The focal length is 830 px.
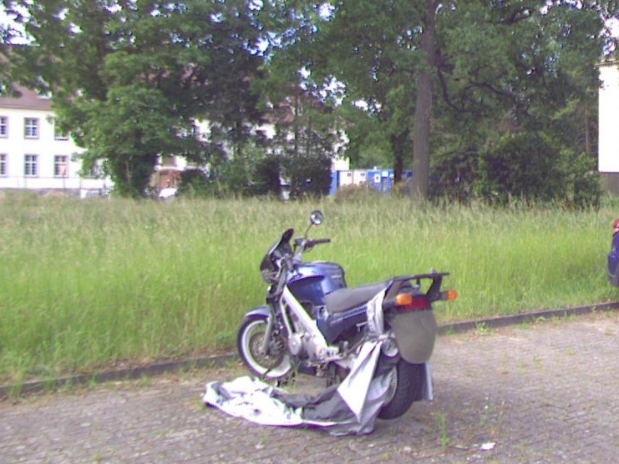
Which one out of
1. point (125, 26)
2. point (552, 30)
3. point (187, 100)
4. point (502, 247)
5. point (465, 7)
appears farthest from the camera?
point (187, 100)

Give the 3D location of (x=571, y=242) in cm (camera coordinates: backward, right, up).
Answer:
(-1101, 360, -15)

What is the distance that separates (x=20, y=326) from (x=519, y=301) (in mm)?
5146

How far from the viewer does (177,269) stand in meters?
8.15

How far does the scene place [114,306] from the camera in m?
7.58

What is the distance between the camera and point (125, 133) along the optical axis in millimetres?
47653

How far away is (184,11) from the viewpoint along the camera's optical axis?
48903mm

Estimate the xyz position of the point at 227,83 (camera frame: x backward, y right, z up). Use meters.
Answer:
(-49.38, -4.54, 8.39)

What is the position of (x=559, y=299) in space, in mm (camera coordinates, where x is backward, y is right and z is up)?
(-9792, 3029, -798)

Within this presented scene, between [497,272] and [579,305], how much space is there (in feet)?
3.54

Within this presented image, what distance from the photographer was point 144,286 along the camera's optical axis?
8.00 m

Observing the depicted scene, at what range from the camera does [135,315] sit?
7.39 meters

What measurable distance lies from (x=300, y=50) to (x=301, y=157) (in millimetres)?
21711

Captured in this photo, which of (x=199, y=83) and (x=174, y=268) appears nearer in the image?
(x=174, y=268)

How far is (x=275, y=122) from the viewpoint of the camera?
164 ft

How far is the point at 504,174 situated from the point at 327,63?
42.9 feet

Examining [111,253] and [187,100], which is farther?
[187,100]

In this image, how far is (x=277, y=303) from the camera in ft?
20.8

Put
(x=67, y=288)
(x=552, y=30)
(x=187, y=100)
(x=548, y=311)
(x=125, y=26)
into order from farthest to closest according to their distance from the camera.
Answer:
(x=187, y=100) > (x=125, y=26) > (x=552, y=30) > (x=548, y=311) > (x=67, y=288)

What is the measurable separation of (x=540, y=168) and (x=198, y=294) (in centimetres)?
2794

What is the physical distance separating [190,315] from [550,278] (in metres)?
4.94

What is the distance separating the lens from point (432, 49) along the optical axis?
1041 inches

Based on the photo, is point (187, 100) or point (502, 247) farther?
point (187, 100)
